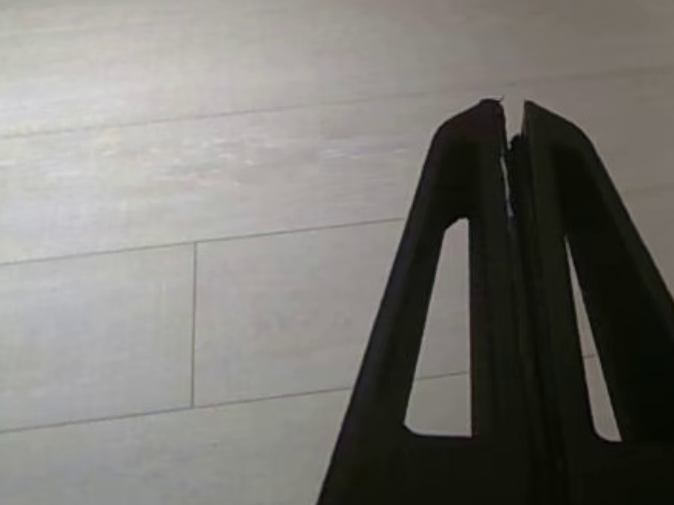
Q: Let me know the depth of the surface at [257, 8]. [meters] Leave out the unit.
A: 1.306
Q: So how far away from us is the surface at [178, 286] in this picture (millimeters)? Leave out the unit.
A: 999
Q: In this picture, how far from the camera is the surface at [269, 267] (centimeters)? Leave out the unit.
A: 100.5
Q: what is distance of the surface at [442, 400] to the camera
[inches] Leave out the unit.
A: 33.9
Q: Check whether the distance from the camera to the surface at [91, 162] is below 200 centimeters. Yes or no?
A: yes
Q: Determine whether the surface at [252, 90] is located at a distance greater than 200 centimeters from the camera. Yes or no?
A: no
